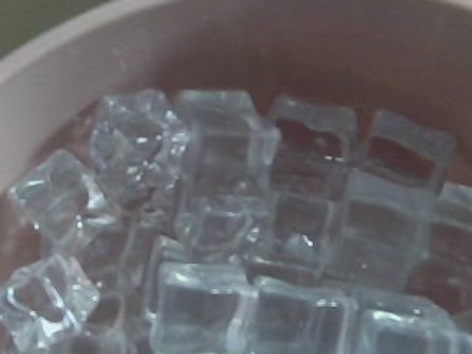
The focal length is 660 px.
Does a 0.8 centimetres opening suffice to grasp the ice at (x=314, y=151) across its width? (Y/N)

N

